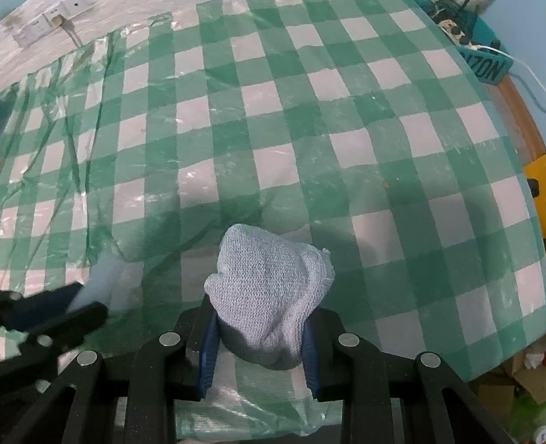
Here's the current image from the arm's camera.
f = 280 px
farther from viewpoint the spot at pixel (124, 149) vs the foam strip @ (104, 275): The spot at pixel (124, 149)
